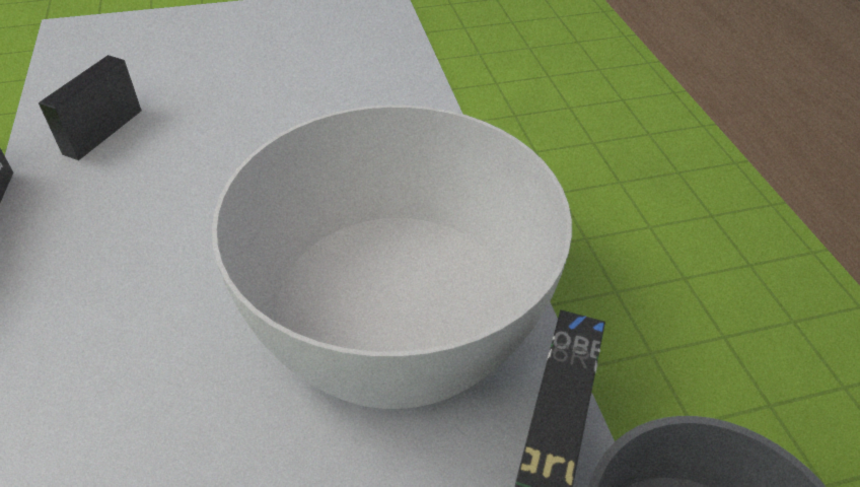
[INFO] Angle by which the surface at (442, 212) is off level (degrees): 65
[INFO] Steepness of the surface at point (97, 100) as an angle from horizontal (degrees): 90
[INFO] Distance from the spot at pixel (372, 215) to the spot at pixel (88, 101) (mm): 211
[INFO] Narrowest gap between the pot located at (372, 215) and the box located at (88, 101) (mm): 168
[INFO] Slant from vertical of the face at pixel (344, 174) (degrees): 16
